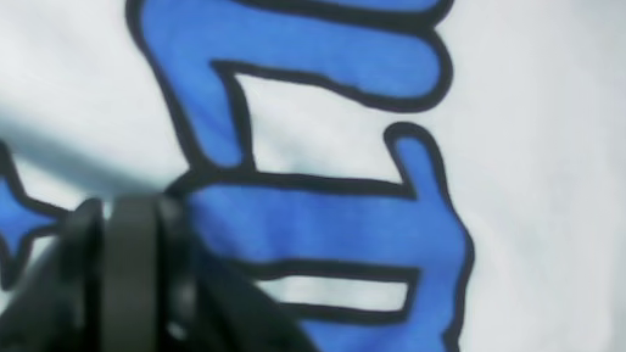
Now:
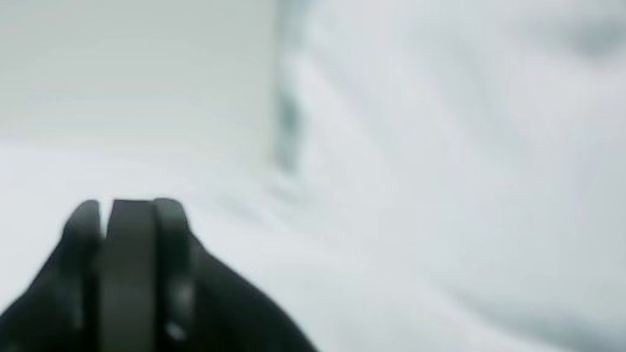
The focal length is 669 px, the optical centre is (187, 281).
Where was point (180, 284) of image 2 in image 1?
on the gripper
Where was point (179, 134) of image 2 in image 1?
out of view
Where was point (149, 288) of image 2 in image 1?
on the gripper
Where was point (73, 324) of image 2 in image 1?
on the gripper
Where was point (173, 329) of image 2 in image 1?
on the gripper
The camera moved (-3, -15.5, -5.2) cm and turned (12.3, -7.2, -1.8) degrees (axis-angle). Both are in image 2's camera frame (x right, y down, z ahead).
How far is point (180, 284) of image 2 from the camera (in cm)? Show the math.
In image 1: it moves with the camera, so can't triangulate
Estimated depth ≈ 9.5 cm
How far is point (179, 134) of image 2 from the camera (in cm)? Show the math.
In image 1: out of view, so can't triangulate
Estimated depth ≈ 18.5 cm
